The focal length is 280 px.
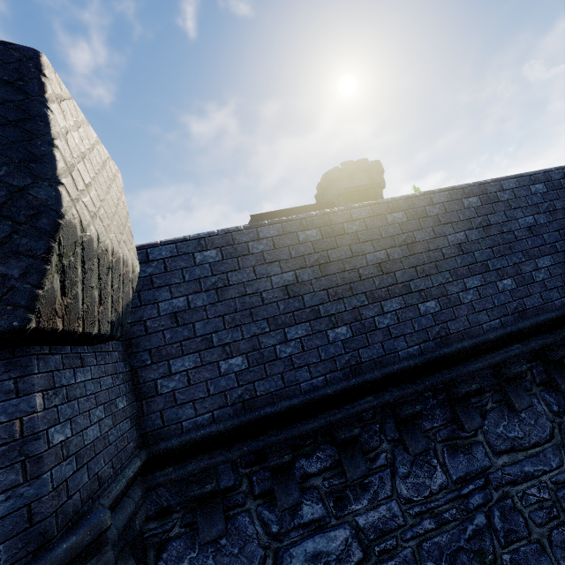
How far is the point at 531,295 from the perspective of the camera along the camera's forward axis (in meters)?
4.66

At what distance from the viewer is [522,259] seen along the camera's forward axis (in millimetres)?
4785

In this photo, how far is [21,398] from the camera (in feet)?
5.72

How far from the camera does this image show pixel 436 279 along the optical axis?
4.43 metres

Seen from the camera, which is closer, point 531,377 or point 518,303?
point 518,303

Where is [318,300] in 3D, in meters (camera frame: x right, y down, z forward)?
(0.51, 0.26, 4.03)

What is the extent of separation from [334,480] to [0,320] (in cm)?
426

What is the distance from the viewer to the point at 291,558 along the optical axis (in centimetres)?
372

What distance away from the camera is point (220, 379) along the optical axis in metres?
3.59

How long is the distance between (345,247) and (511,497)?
4.65 metres

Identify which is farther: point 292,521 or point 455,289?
point 455,289

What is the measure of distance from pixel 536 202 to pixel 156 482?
7.37 meters

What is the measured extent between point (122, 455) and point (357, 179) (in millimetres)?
39782

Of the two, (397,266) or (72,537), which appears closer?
(72,537)

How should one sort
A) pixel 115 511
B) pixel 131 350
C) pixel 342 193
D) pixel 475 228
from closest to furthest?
pixel 115 511, pixel 131 350, pixel 475 228, pixel 342 193

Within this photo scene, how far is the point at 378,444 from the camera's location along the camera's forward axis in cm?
422

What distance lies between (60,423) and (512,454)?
6.09m

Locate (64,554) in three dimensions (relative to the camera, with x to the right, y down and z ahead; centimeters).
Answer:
(-123, 154, 160)

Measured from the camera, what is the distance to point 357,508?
398 centimetres

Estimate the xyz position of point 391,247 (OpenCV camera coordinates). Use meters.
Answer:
(1.71, -0.55, 4.42)

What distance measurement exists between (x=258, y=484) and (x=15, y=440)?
3.09 meters

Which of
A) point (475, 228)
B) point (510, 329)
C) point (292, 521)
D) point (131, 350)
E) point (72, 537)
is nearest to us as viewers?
point (72, 537)

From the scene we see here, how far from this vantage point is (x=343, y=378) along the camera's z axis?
385 centimetres
